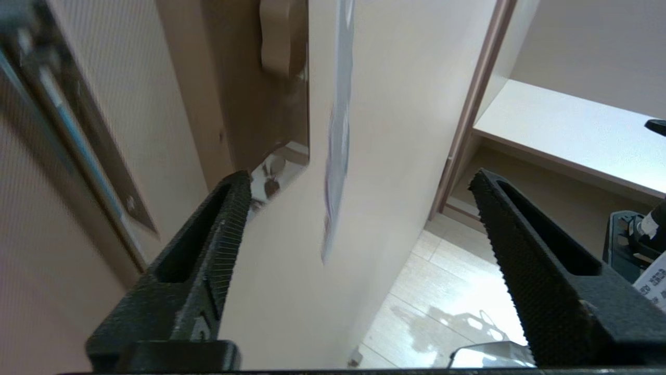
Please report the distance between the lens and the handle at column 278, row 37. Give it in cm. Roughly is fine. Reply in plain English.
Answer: That's 16 cm.
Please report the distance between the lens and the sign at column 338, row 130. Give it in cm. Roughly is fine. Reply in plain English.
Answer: That's 33 cm.
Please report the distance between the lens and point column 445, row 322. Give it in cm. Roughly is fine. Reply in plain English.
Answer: That's 103 cm.
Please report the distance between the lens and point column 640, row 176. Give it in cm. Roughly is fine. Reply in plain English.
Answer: That's 100 cm.
